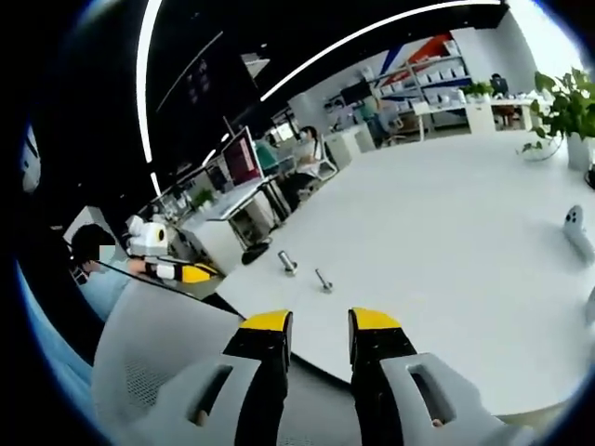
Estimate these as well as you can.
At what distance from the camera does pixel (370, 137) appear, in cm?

Around 392.8 centimetres

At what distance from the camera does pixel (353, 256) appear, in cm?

Around 43.1 centimetres

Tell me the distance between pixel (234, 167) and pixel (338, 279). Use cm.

Around 82.3 centimetres

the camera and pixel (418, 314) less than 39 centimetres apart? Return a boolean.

True

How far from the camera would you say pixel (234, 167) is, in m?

Around 0.943 metres

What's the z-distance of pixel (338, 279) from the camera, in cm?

Around 39.4 centimetres

